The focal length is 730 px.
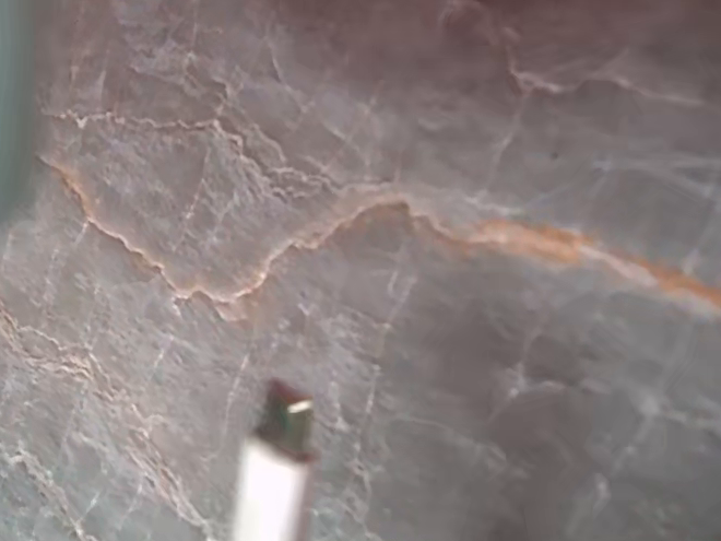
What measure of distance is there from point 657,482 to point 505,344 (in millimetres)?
33

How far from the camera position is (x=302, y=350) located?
0.529 ft

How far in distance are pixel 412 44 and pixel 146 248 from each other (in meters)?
0.08

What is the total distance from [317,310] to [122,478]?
6.3 cm

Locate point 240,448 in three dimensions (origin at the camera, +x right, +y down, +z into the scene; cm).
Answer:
(-2.7, 3.7, 16.0)

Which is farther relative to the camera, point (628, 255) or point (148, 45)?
point (148, 45)

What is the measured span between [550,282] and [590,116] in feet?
0.10

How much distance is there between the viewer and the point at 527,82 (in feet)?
0.52

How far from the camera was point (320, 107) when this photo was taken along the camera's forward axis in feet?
0.58

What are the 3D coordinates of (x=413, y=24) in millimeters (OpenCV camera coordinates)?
(9, -50, 174)

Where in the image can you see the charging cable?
[266,513]

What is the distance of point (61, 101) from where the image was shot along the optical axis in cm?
22.1

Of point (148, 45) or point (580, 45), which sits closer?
point (580, 45)

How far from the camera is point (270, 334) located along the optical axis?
166 mm

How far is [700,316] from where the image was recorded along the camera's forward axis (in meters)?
0.14

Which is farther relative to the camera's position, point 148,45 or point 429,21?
point 148,45

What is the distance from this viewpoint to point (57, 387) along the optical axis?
18.8 cm

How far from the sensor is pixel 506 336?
0.485 ft
